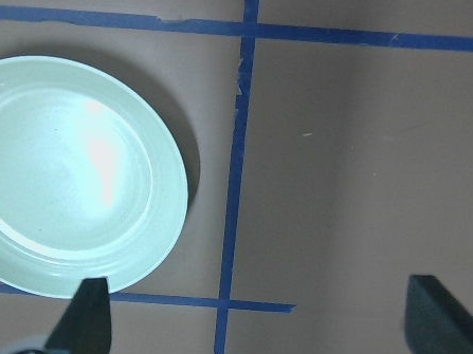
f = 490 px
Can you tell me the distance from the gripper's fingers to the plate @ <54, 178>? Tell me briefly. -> 26.5 cm in a straight line.
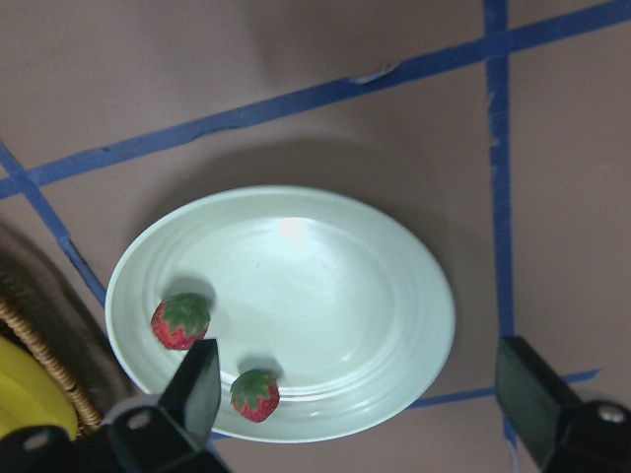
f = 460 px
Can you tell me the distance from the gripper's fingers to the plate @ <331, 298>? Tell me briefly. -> 11.3 cm in a straight line.
